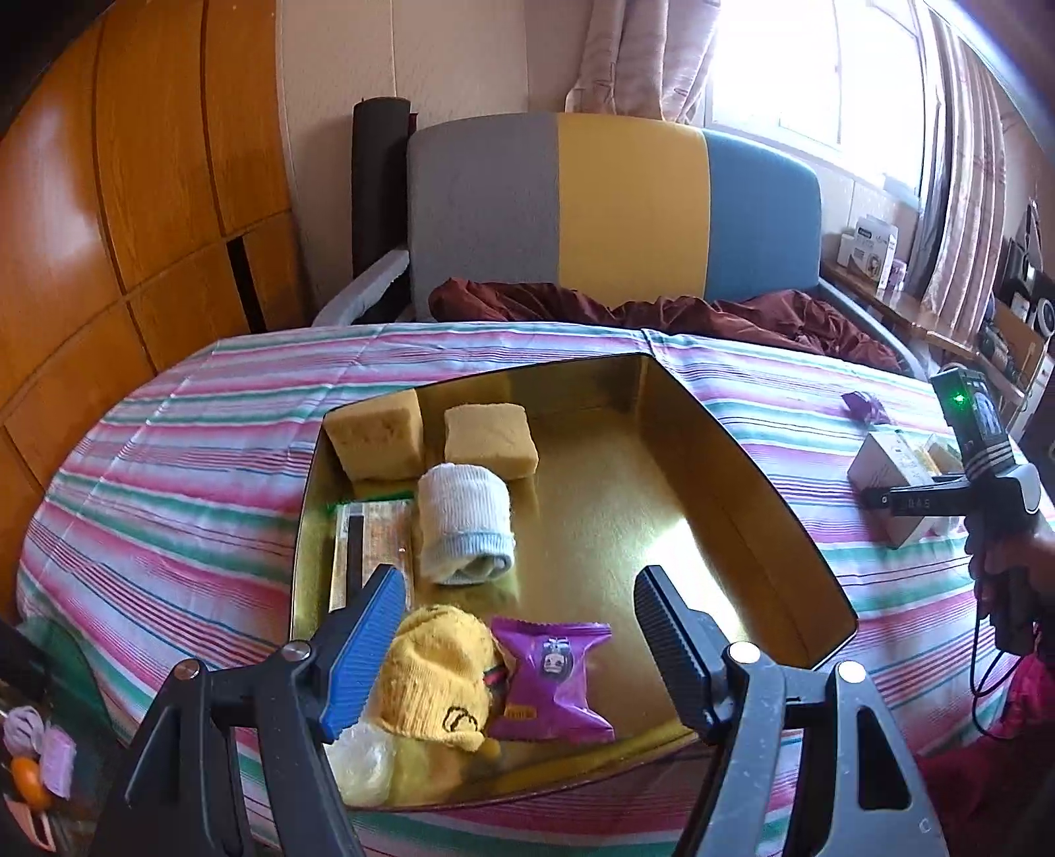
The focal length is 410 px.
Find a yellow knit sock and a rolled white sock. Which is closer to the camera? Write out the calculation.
Yellow knit sock: at (436, 678), depth ≈ 13.8 cm
Rolled white sock: at (469, 521), depth ≈ 21.7 cm
Compare the depths: 13.8 < 21.7
Closer to the camera: yellow knit sock
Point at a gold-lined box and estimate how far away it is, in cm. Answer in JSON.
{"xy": [726, 461], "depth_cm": 25.1}
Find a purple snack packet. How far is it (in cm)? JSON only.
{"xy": [554, 672], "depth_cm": 15.4}
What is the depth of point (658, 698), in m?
0.177
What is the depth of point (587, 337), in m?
0.457
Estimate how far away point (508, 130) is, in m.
0.738
